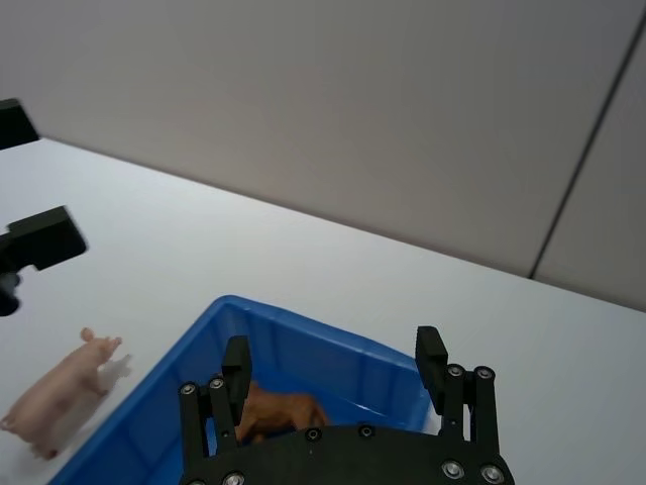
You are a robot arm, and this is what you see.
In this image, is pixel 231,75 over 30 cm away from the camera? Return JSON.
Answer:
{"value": true}
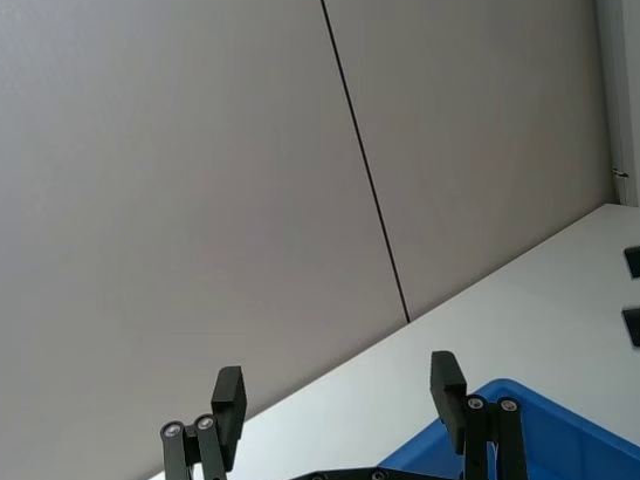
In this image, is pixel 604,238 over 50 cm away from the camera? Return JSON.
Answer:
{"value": true}
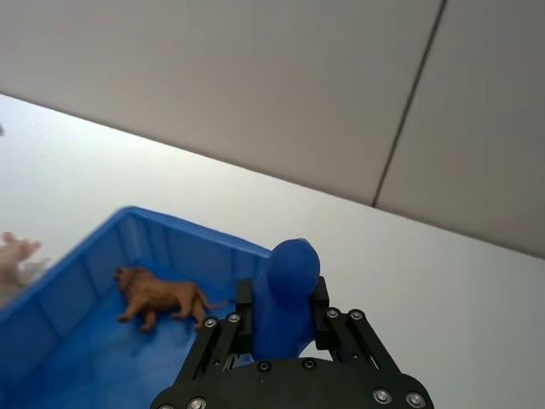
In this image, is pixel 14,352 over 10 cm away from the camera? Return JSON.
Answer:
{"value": true}
